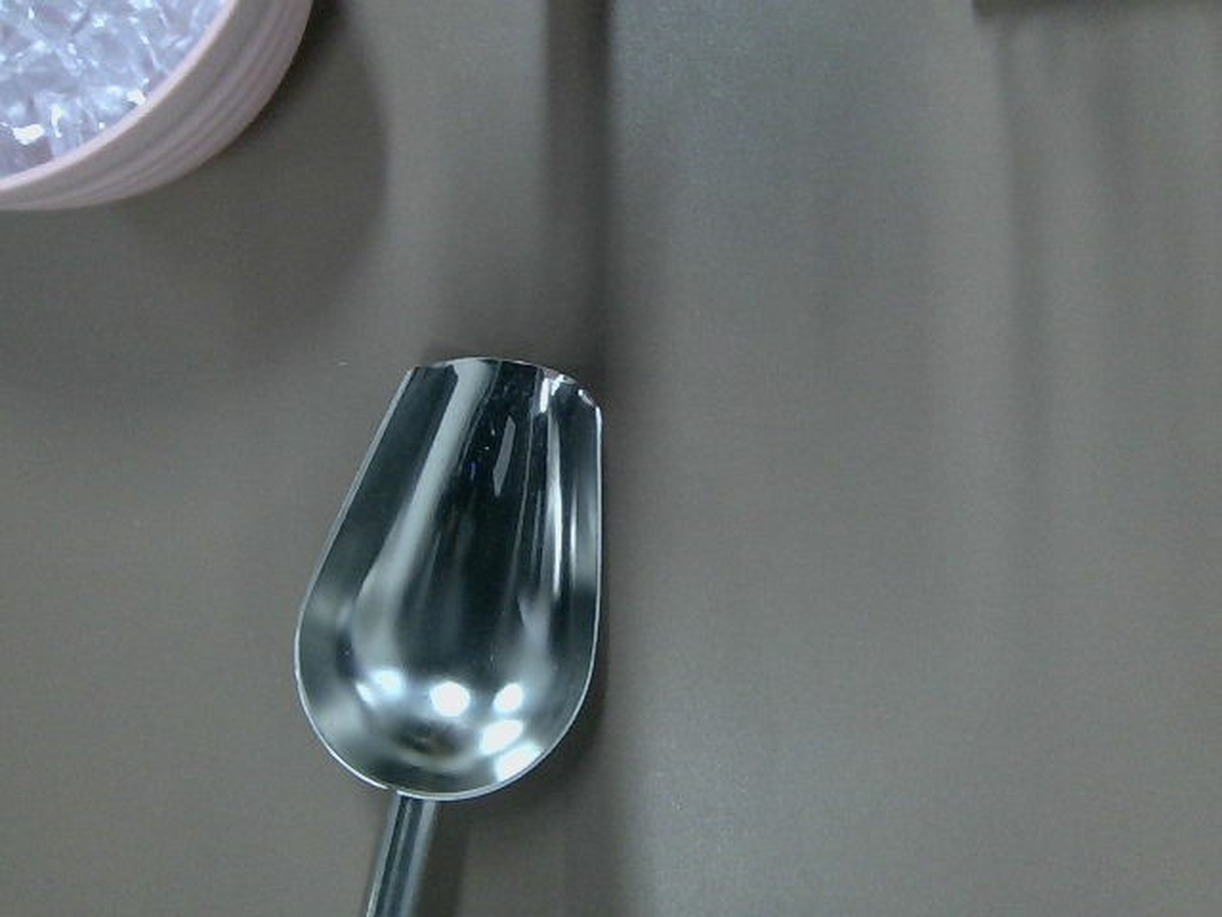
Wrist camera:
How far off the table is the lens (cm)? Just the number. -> 32.1
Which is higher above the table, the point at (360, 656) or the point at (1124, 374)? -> point at (360, 656)
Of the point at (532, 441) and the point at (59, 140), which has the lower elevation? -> point at (532, 441)
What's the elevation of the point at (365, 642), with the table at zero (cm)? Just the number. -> 3.4
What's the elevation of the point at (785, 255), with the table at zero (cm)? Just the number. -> 0.0
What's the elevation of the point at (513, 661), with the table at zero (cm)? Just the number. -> 2.7
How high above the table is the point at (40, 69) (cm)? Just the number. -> 5.8
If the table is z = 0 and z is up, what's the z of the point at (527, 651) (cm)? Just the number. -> 2.5
